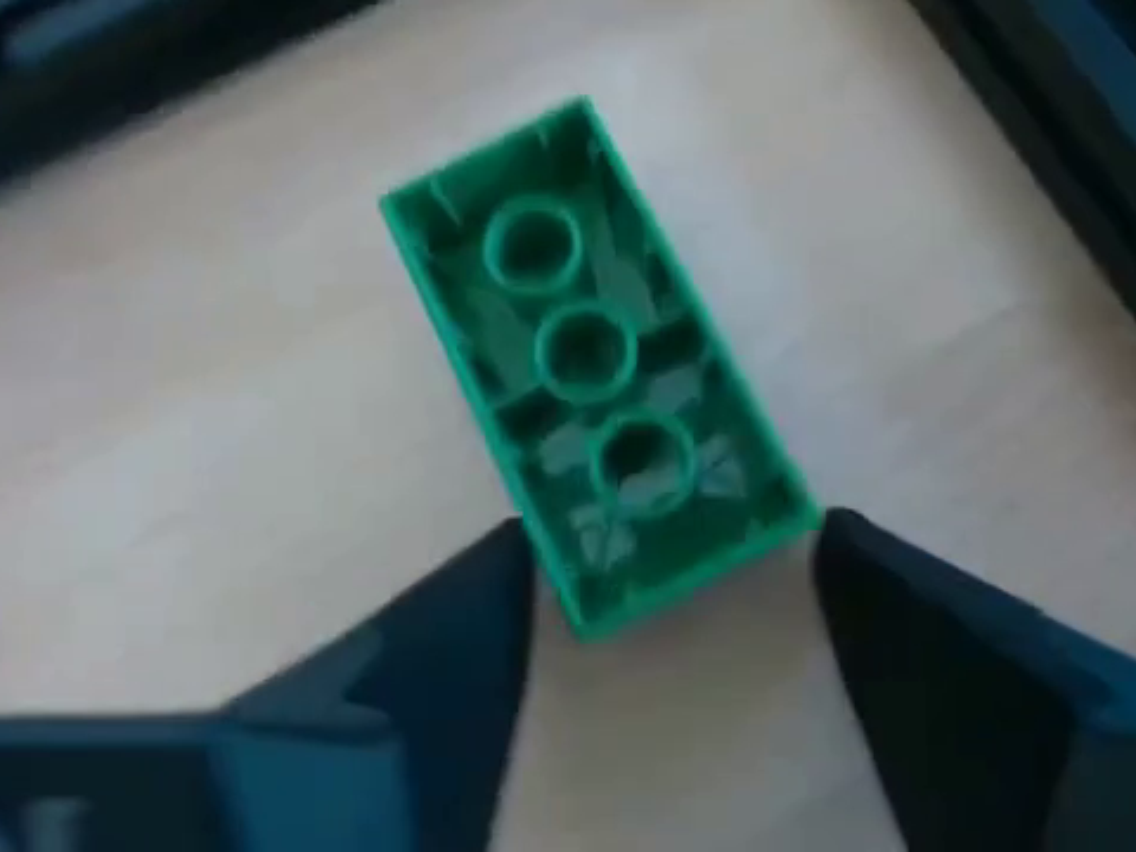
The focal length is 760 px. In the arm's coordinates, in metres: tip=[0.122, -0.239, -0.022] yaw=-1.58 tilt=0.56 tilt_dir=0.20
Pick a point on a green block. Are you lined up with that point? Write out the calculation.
Green block: at (588, 396)
Where the gripper would land: (687, 552)
Gap right in the image: about -0.011 m
Gap up in the image: about 0.019 m
Image right, in the arm's axes = (cos(yaw), sin(yaw)) = (cos(-1.58), sin(-1.58)) = (-0.009, -1.000)
Image up, in the arm's axes = (-sin(yaw), cos(yaw)) = (1.000, -0.009)
Move = gap right * image right + gap up * image up = -0.011 * (-0.009, -1.000) + 0.019 * (1.000, -0.009) = (0.019, 0.011) m
New position = tip + move = (0.122, -0.239) + (0.019, 0.011) = (0.141, -0.228) m
Length of the move = sqrt(0.019^2 + 0.011^2) = 0.022 m
Lined up (within 0.02 m)? 0.022 >= 0.02, so no
